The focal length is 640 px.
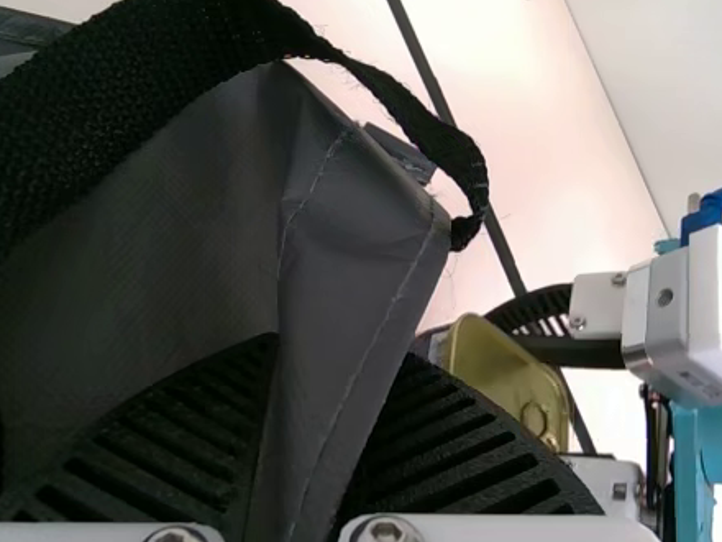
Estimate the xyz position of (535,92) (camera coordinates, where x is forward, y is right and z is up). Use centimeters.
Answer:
(65.4, 17.7, 18.0)

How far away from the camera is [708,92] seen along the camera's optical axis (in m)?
0.67

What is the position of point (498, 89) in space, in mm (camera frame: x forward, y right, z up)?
(614, 130, 172)

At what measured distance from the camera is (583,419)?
0.55 metres

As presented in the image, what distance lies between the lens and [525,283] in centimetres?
55.5

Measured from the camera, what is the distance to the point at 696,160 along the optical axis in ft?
2.29

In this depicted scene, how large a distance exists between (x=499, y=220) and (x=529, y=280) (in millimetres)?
57

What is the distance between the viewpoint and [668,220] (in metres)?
0.73

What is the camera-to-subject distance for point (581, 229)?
2.070 feet

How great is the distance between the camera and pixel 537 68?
2.199ft

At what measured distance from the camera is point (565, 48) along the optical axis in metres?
0.72

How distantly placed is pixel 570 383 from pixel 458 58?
1.011ft

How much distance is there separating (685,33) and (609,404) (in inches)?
15.72

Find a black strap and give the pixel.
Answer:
[35,143]

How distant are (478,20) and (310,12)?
210 millimetres
